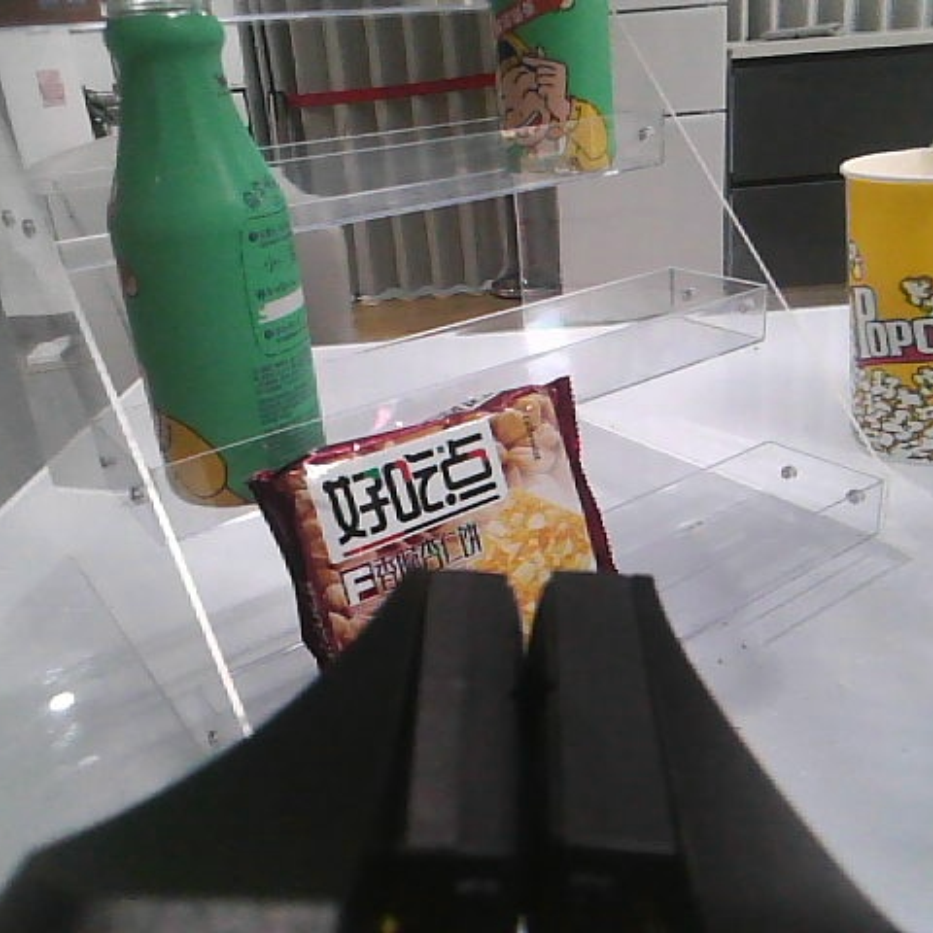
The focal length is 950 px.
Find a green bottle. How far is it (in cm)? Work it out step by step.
Location: (203, 241)
Opposite edges: (118, 264), (289, 228)
Apparent span = sqrt((289 - 118)^2 + (264 - 228)^2) = 175 px
Actual span ≈ 6.2 cm
Depth = focal length * actual span / apparent span = 950 * 6.2 / 175 = 33.7 cm
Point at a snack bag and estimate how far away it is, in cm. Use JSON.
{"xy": [479, 486], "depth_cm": 38.0}
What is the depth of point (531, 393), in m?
0.402
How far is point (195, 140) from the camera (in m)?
0.337
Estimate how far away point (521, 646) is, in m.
0.101
